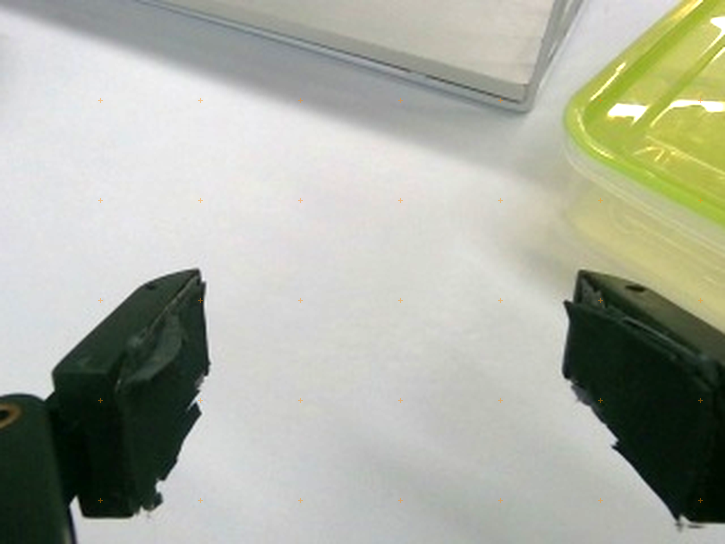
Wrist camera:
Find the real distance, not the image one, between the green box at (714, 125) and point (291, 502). Estimated: 24.3 centimeters.
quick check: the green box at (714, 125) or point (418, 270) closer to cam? The closer one is point (418, 270).
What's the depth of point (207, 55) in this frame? Depth: 27.9 centimeters.
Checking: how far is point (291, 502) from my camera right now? Estimated at 15.0 centimeters.
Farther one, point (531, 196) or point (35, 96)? Point (35, 96) is the more distant one.
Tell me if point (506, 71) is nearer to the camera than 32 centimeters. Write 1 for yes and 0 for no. 1
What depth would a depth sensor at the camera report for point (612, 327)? Depth: 8.4 centimeters.
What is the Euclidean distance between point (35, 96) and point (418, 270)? Just about 23.7 centimeters.
